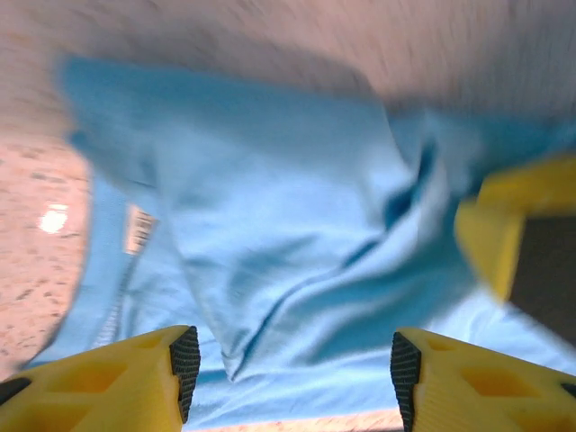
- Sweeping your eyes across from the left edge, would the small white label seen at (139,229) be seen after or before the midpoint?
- before
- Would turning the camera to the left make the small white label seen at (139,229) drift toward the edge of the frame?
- no
